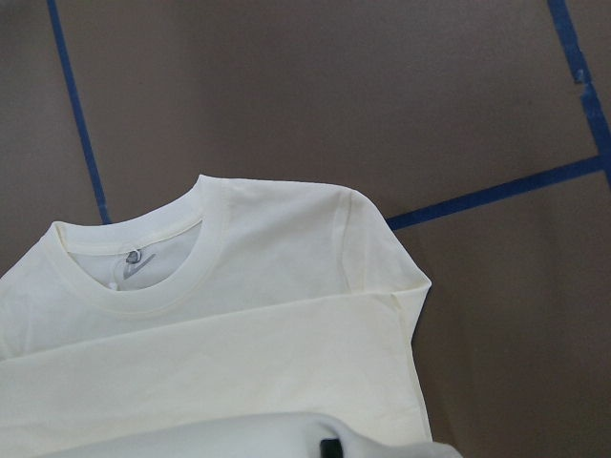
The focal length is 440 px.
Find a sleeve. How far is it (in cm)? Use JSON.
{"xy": [376, 262], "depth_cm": 32.7}
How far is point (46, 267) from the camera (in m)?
0.427
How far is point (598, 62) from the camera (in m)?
0.287
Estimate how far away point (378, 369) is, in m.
0.322
